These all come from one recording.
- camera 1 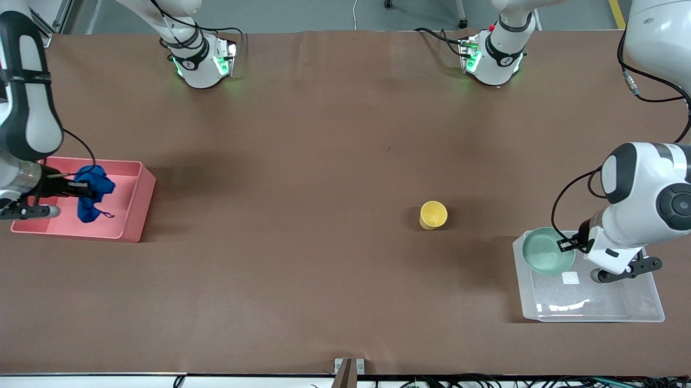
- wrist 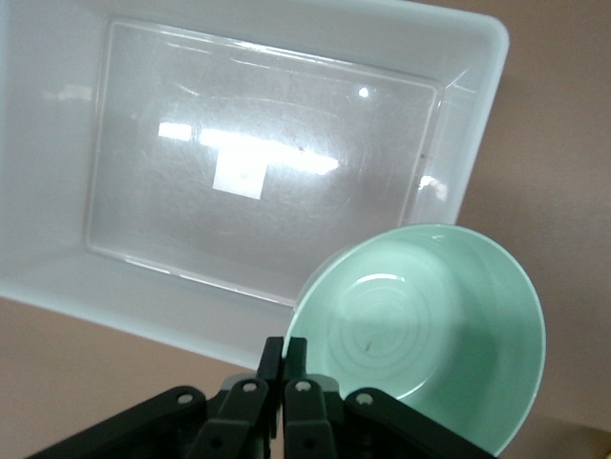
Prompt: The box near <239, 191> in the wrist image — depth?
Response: Roughly 33.3 centimetres.

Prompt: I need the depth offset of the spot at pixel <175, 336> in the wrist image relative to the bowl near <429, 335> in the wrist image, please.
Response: Roughly 7.0 centimetres.

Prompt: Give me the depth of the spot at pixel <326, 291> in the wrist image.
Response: Roughly 19.1 centimetres.

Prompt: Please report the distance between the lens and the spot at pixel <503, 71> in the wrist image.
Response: Roughly 28.9 centimetres.

